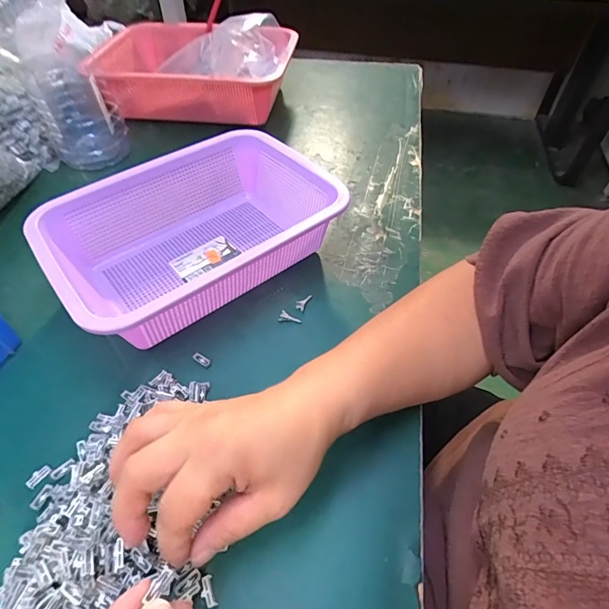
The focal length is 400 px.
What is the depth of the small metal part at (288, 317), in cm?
37.8
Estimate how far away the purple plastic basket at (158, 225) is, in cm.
40.5
